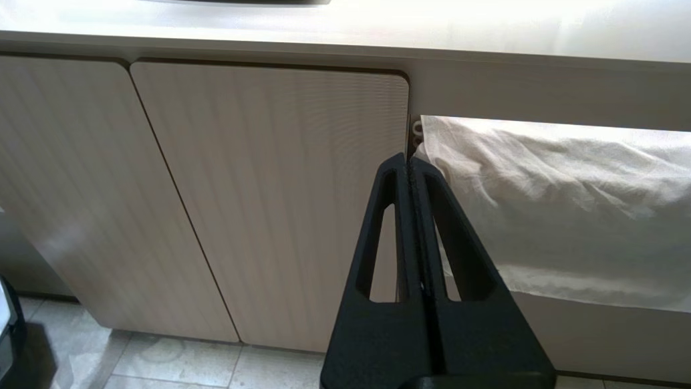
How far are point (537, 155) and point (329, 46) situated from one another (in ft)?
1.716

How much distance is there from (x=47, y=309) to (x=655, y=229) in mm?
1636

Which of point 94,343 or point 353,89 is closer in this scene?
point 353,89

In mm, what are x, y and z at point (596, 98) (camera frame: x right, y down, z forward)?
(338, -129, 562)

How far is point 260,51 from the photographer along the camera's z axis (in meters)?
0.594

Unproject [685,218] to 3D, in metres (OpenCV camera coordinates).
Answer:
(0.660, 0.046, 0.798)

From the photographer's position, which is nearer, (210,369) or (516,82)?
(516,82)

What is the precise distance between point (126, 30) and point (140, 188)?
0.310 meters

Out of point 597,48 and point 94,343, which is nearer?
point 597,48

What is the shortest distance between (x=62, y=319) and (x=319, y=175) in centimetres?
108.6

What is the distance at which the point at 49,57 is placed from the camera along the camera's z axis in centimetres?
65.6

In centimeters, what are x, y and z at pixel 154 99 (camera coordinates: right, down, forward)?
(-29.0, -14.5, 67.9)

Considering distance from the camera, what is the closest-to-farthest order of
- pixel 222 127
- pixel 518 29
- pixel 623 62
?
pixel 623 62, pixel 518 29, pixel 222 127

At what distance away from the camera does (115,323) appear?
125.7 cm

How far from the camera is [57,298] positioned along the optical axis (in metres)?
1.391

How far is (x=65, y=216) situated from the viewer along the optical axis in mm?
931

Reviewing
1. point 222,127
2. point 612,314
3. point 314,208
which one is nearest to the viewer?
point 222,127

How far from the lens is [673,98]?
0.543 meters

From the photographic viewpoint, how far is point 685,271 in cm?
82.5

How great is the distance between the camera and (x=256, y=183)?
0.770m

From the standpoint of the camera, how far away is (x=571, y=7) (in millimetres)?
650

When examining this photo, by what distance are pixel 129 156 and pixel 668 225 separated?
3.327ft

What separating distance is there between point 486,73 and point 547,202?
0.399 metres
